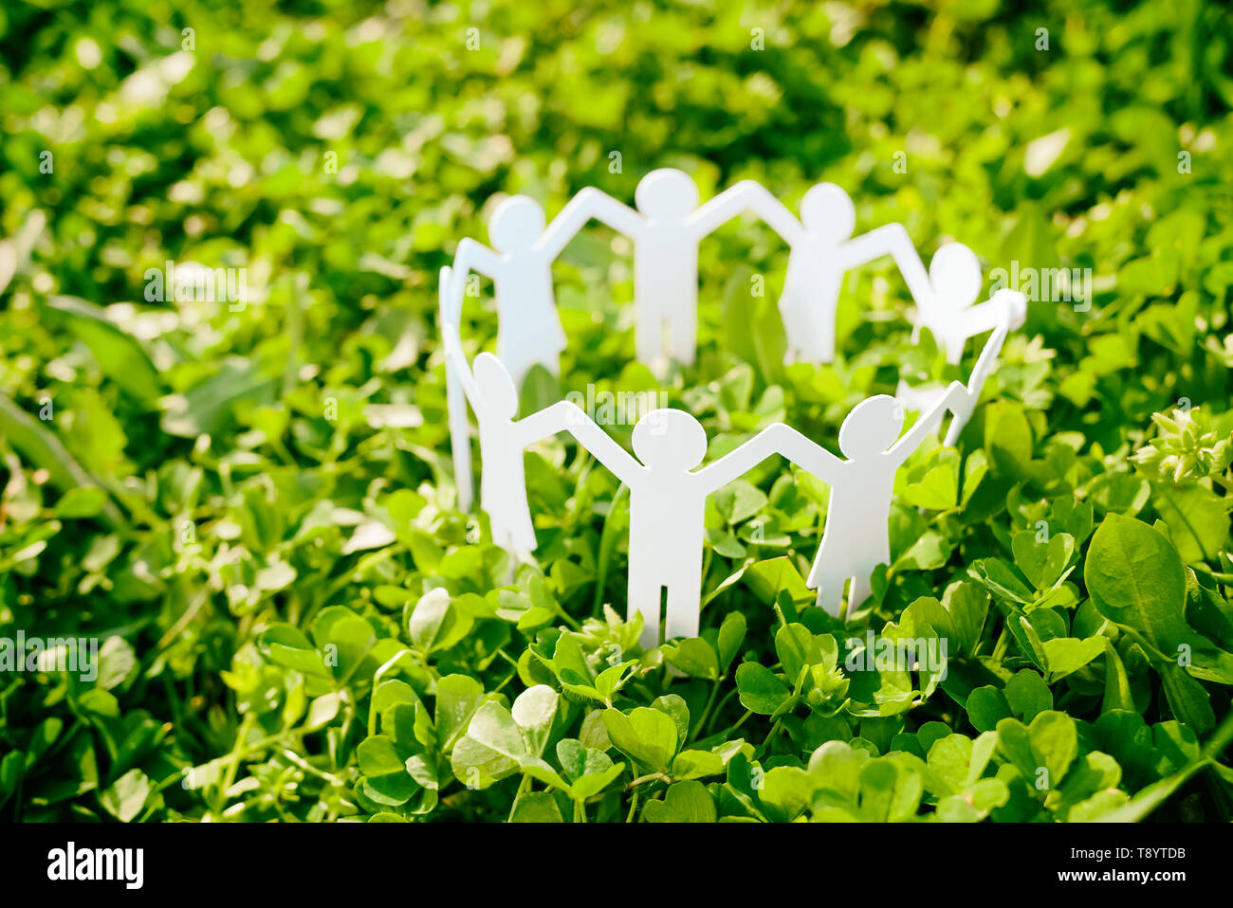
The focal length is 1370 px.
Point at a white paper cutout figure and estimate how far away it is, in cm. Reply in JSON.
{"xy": [504, 444], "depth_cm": 34.2}
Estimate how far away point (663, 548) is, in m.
0.327
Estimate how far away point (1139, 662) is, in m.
0.320
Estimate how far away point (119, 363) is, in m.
0.442
